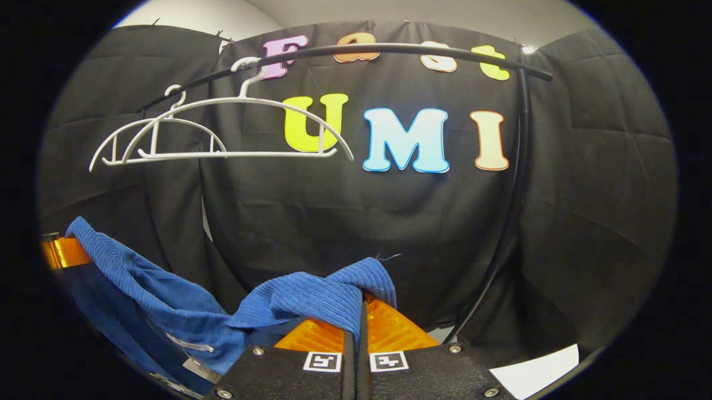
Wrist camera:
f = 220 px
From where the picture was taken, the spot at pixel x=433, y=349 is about 6.2 cm away.
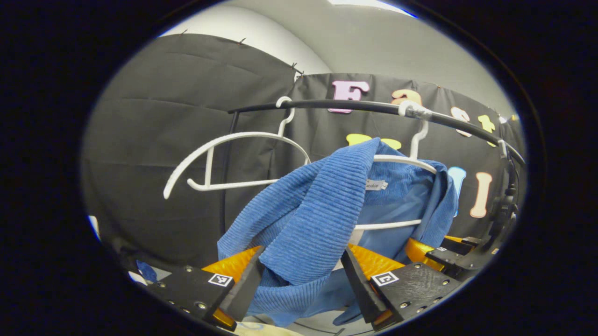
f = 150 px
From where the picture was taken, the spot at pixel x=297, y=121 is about 100.9 cm away.
